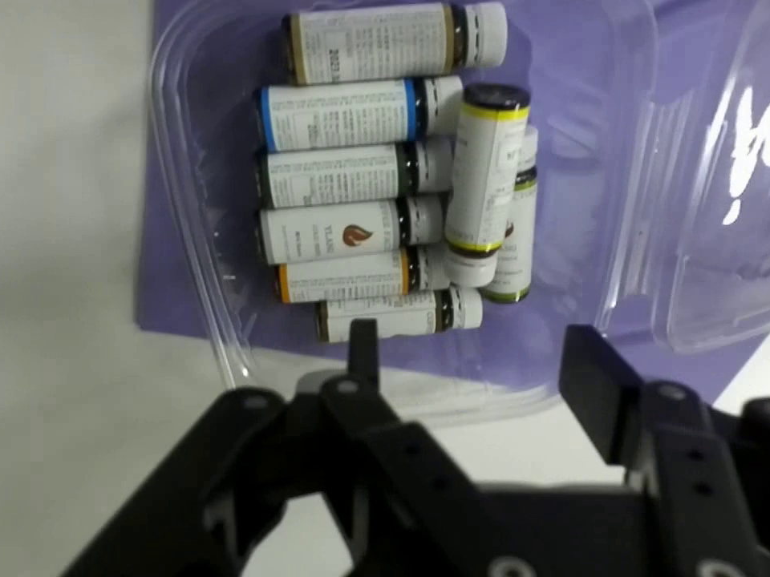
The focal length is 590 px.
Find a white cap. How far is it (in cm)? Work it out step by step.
Location: (444, 89)
Opposite edges: (443, 76), (443, 135)
Size in pixels = 135 - 76 = 59 px
Physical size: about 2.1 cm
Distance = focal length * physical size / size in pixels = 590 * 2.1 / 59 = 21.0 cm
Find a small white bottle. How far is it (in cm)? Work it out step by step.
Location: (309, 233)
Opposite edges: (259, 238), (442, 221)
Size in pixels = sqrt((442 - 259)^2 + (238 - 221)^2) = 184 px
Physical size: about 7.6 cm
Distance = focal length * physical size / size in pixels = 590 * 7.6 / 184 = 24.4 cm
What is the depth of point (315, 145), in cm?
22.2
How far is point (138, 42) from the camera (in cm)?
21.9
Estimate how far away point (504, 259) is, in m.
0.254
